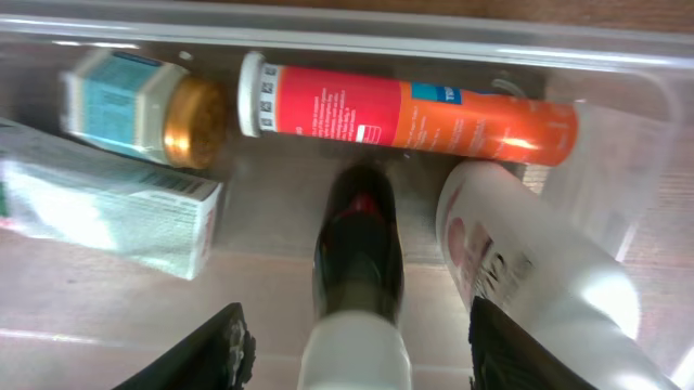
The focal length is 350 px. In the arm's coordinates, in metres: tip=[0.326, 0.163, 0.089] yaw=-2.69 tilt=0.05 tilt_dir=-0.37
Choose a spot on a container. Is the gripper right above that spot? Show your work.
Container: at (145, 112)
Where the gripper would land: (343, 322)
Error right in the picture ≈ -0.079 m
Error up in the picture ≈ 0.046 m
Picture right, in the arm's axes = (cos(yaw), sin(yaw)) = (cos(-2.69), sin(-2.69)) = (-0.900, -0.436)
Picture up, in the arm's axes = (-sin(yaw), cos(yaw)) = (0.436, -0.900)
Move = error right × picture right + error up × picture up = -0.079 × (-0.900, -0.436) + 0.046 × (0.436, -0.900) = (0.091, -0.007) m
Target = tip + move = (0.326, 0.163) + (0.091, -0.007) = (0.417, 0.156) m
Distance to move = √(0.091² + (-0.007)²) = 0.091 m
Lined up (within 0.02 m)? 0.091 ≥ 0.02, so no
